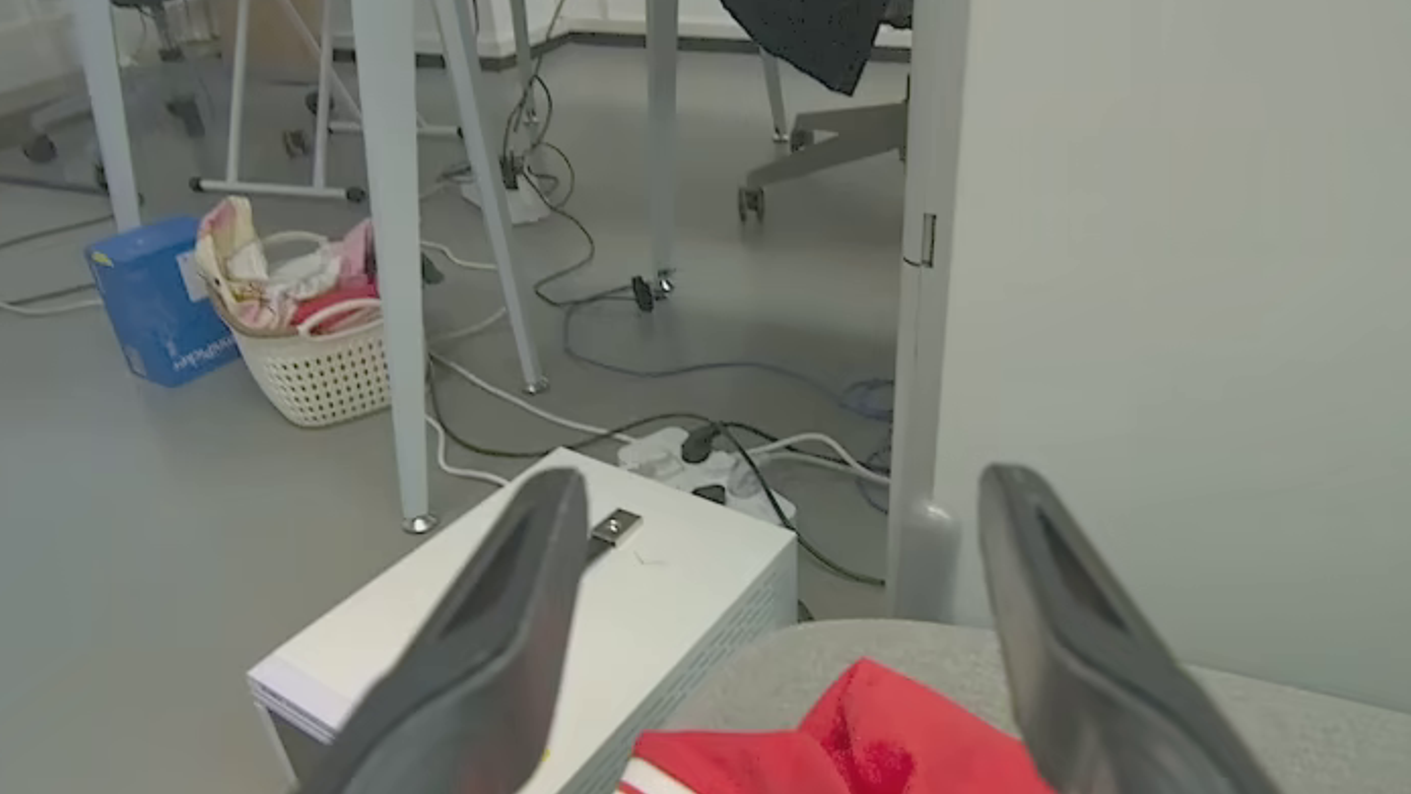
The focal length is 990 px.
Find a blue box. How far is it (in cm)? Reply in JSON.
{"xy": [177, 340], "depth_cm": 134.0}
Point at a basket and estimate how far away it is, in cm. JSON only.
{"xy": [321, 374], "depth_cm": 122.6}
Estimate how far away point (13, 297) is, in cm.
167.3
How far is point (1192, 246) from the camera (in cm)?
52.0
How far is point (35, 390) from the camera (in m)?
1.40
